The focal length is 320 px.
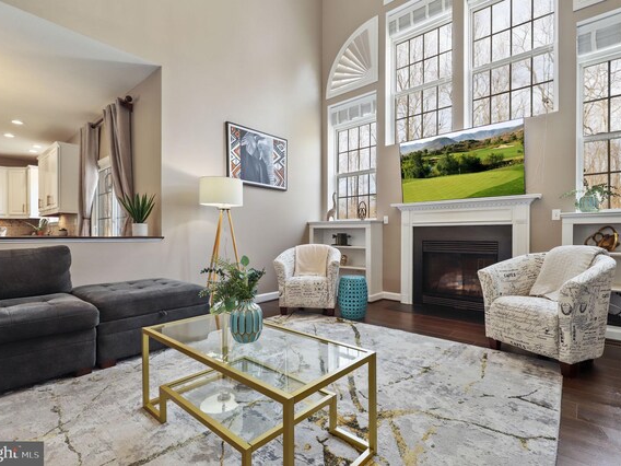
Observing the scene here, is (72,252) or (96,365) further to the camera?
(72,252)

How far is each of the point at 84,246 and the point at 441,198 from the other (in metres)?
3.97

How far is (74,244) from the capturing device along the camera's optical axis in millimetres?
2986

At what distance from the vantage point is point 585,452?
4.53 ft

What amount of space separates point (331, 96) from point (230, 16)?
189cm

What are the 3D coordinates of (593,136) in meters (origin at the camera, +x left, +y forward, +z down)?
(-2.95, 3.24, -1.01)

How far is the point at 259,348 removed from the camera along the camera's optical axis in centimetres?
169

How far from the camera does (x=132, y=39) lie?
10.9 feet

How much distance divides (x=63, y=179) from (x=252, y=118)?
338 centimetres

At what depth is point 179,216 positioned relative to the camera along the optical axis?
370cm

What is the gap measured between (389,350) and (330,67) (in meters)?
4.64

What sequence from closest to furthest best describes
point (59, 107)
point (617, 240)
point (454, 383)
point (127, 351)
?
point (454, 383)
point (127, 351)
point (617, 240)
point (59, 107)

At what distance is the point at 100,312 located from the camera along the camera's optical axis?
235 centimetres

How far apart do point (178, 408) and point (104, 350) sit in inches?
36.5

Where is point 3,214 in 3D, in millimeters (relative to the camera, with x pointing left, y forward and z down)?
(5880, 6271, -345)

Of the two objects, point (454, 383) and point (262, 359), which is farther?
point (454, 383)

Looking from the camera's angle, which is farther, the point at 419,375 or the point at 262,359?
the point at 419,375

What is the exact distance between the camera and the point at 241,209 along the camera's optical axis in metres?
4.28

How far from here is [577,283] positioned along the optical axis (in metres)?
2.05

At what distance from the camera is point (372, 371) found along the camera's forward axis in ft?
4.66

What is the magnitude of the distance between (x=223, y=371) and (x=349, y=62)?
5167 millimetres

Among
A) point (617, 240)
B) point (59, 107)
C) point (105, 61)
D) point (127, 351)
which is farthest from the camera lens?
point (59, 107)

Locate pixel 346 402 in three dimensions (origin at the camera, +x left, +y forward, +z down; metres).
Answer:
(-0.21, 1.81, 0.97)
